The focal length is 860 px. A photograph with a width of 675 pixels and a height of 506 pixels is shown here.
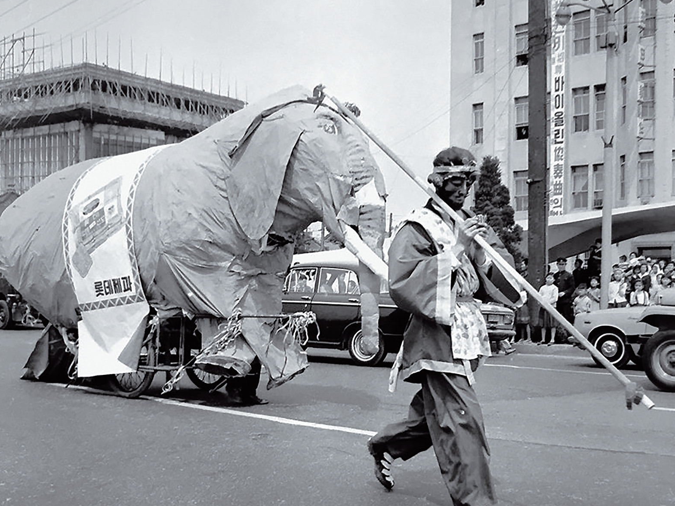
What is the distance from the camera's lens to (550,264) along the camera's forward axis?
848 inches

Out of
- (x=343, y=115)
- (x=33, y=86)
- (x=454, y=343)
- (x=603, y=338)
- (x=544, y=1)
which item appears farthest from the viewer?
(x=33, y=86)

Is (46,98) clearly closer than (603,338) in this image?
No

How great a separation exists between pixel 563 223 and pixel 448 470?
1692 centimetres

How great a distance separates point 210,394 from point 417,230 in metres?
5.13

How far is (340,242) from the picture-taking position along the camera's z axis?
25.9ft

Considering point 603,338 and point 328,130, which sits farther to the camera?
point 603,338

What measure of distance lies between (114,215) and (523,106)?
27.2 meters

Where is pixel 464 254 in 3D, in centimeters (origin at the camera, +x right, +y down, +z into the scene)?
(70, 1, 472)

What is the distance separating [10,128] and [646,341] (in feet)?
221

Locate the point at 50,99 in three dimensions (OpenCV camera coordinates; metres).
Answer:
(-22.74, -12.14, 68.37)

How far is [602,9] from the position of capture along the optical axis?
17.6m

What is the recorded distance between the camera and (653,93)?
29566 millimetres

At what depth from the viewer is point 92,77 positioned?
222 ft

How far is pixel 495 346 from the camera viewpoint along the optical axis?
15017mm

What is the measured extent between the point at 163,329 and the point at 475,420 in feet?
16.1

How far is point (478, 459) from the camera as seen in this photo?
4.48 metres

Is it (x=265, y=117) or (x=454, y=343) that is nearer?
(x=454, y=343)

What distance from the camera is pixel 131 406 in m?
8.46

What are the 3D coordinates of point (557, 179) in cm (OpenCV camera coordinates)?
(769, -257, 2995)

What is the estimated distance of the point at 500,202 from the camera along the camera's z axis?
2715 centimetres

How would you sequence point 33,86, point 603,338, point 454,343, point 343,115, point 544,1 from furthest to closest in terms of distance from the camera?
point 33,86
point 544,1
point 603,338
point 343,115
point 454,343

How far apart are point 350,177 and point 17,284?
4468 mm
